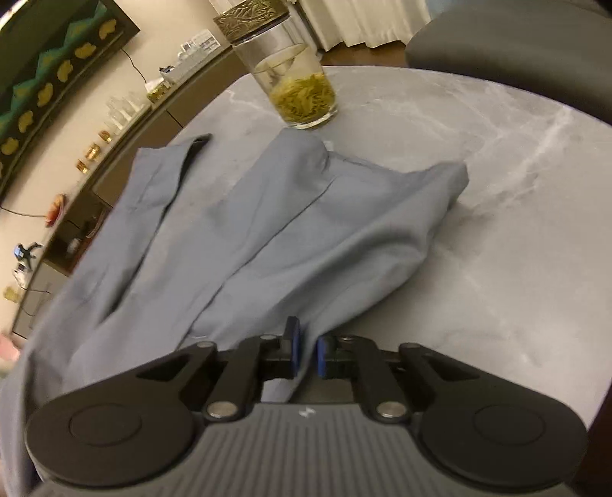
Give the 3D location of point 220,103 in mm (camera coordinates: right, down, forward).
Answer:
(-174, -325, 484)

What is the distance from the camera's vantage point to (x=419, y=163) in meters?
0.204

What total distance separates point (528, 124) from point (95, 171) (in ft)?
5.666

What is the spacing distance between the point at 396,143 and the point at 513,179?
0.341 ft

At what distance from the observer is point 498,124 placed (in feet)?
0.602

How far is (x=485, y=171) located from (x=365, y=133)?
12.0 centimetres

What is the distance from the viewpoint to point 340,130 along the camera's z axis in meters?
0.266

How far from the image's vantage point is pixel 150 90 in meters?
1.303

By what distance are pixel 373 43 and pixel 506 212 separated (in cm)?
178.5

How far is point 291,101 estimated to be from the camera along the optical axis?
0.859ft

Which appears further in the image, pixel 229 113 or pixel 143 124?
pixel 143 124

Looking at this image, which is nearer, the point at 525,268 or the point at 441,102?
the point at 525,268

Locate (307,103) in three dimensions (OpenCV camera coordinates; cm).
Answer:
(-0.1, -16.9, 26.3)

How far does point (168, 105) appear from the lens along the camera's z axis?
1.219 m

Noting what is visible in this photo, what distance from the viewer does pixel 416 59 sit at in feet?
1.596

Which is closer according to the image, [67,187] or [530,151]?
[530,151]

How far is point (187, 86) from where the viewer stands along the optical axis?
1.227m
